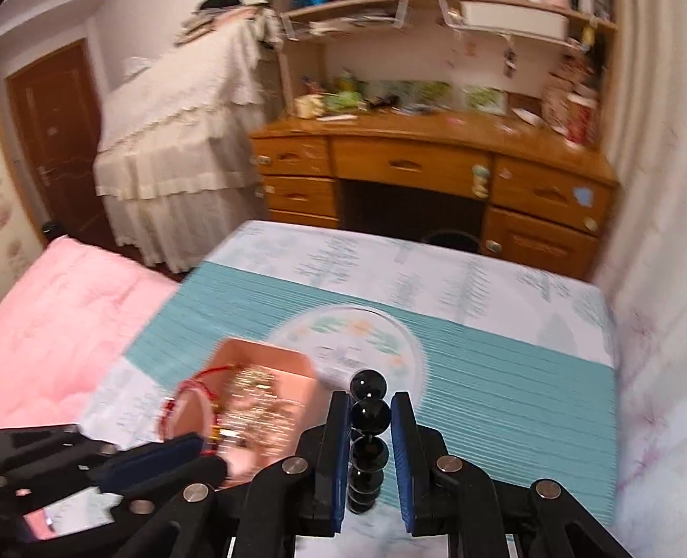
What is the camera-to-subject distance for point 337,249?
64.1cm

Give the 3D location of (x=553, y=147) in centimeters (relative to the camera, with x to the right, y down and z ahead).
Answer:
(71.8, -49.5, 91.0)

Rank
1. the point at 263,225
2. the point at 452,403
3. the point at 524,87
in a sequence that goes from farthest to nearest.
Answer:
the point at 524,87
the point at 263,225
the point at 452,403

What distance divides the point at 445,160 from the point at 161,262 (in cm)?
212.9

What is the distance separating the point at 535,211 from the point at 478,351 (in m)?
0.753

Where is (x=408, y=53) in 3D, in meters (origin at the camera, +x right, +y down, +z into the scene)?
(0.303, -1.206, 1.390)

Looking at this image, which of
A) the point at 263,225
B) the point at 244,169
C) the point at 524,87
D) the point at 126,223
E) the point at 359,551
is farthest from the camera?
the point at 126,223

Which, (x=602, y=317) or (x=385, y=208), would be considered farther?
(x=385, y=208)

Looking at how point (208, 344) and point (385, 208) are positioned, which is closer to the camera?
point (208, 344)

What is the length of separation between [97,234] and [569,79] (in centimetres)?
387.2

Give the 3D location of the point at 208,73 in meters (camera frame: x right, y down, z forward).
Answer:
(-0.734, -1.130, 1.387)

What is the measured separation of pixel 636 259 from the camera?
1.654ft

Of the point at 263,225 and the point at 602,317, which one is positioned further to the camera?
the point at 263,225

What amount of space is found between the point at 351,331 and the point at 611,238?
0.831 meters

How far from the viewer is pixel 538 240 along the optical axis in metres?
0.978

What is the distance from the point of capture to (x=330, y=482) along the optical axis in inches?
2.54

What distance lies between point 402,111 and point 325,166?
1.546 ft

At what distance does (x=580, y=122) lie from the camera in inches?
36.68

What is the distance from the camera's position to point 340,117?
1.334m

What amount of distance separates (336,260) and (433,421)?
0.355 metres

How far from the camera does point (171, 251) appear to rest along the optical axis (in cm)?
200.8

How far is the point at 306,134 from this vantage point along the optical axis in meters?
1.221

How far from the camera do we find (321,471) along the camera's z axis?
2.66 inches
